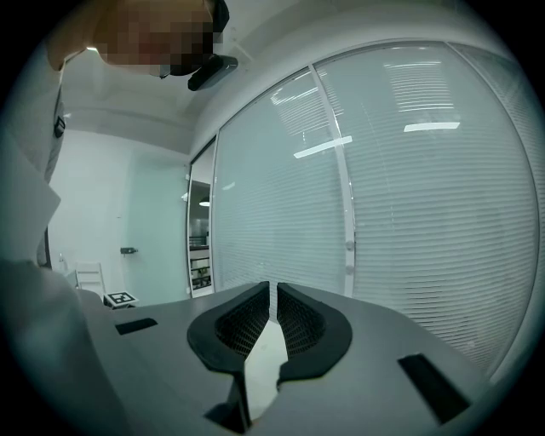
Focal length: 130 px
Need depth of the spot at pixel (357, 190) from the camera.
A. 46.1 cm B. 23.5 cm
A
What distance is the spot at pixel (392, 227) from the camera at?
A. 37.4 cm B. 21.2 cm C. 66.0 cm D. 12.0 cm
A
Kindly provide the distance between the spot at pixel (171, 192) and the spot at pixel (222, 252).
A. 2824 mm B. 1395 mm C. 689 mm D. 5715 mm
B
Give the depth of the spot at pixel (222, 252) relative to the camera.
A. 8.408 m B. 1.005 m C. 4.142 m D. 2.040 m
B
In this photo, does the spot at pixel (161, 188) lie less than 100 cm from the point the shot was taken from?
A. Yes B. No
B
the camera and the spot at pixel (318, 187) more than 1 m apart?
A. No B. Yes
A
